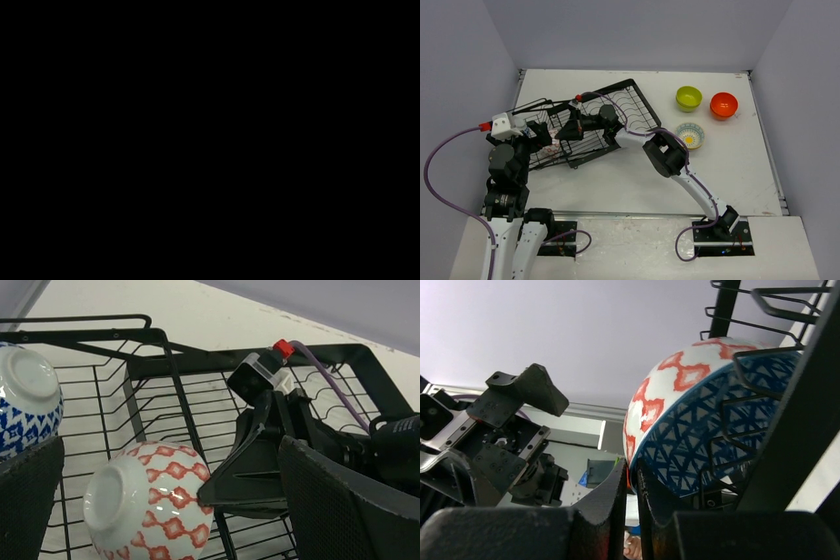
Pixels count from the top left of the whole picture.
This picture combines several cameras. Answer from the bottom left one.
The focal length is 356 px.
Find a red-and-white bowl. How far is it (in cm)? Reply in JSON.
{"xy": [152, 511], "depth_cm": 24.2}
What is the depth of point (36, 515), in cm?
12.7
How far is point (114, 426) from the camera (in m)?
0.465
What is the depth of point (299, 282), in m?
0.658
